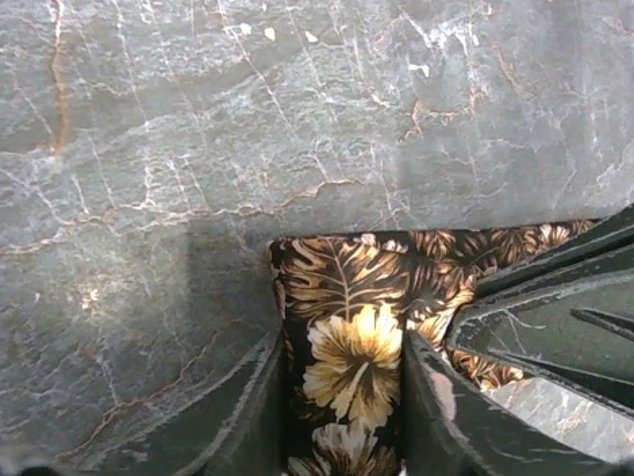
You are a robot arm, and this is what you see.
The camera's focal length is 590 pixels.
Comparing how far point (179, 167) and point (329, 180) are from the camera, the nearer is point (179, 167).
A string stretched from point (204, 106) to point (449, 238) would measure 8.9 cm.
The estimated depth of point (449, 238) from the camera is 18.8 cm.
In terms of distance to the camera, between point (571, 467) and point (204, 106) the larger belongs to point (204, 106).
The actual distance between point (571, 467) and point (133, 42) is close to 11.8 cm.
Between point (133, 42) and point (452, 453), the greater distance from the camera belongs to point (133, 42).
